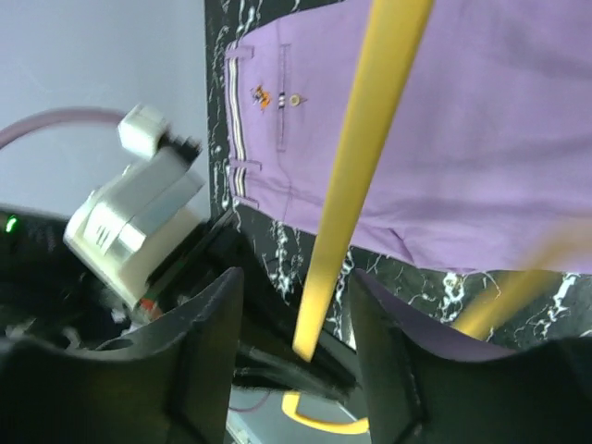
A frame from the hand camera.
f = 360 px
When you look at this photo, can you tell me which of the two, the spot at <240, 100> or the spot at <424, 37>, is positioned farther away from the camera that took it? spot at <240, 100>
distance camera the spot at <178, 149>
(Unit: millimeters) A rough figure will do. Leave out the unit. 156
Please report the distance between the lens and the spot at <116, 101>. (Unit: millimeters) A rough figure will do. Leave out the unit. 645
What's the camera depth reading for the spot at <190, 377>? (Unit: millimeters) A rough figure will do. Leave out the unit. 75
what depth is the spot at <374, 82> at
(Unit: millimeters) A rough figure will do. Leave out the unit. 94
